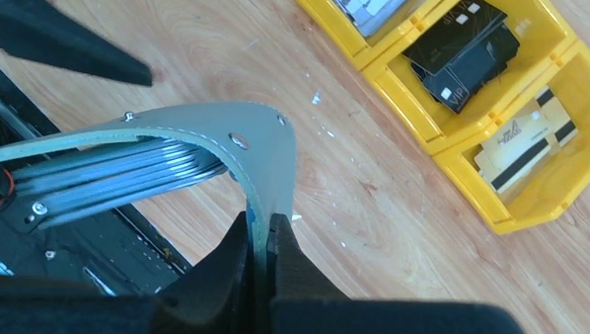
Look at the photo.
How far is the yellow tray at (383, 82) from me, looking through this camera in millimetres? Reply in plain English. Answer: Estimated at 448 millimetres.
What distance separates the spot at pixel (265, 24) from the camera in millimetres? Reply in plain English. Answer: 464 millimetres, roughly.
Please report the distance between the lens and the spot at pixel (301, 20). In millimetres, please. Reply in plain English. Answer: It's 470 millimetres away.
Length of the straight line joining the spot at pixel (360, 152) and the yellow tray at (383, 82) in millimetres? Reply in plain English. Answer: Straight line: 83 millimetres.
